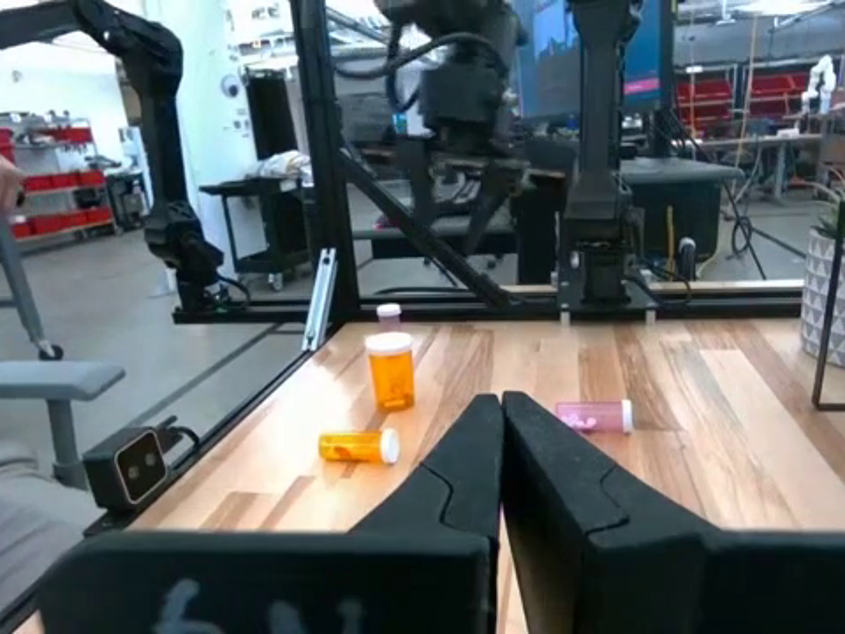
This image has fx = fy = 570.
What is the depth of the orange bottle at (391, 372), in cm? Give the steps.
True size ≈ 7.6 cm
Opposite edges: (387, 333), (395, 410)
Apparent size = √((395 − 387)² + (410 − 333)²) = 77 px
Distance from the camera = focal length × true size ÷ apparent size = 570 × 7.6 ÷ 77 = 56.3 cm
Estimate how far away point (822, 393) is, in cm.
51.9
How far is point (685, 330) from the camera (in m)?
0.70
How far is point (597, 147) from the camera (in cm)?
68.7
